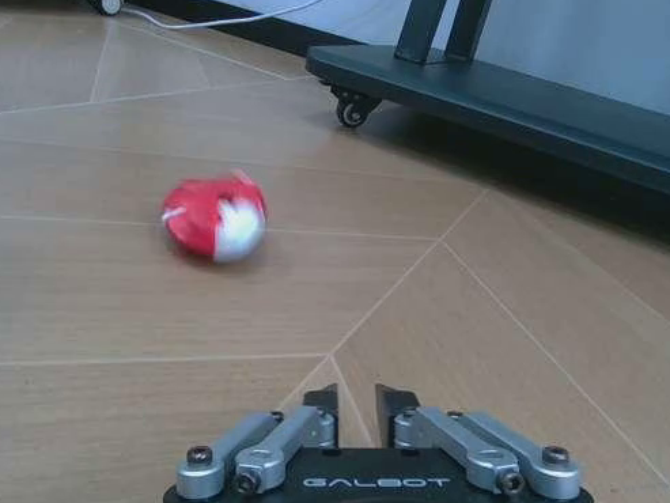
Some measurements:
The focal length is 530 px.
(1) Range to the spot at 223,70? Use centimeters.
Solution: 85.2 centimeters
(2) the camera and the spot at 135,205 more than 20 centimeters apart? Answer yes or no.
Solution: yes
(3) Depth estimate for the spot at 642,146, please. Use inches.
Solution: 21.2 inches
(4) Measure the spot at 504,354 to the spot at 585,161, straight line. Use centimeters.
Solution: 29.8 centimeters
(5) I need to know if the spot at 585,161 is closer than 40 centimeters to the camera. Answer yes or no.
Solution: no
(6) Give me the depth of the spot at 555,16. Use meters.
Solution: 0.901 meters
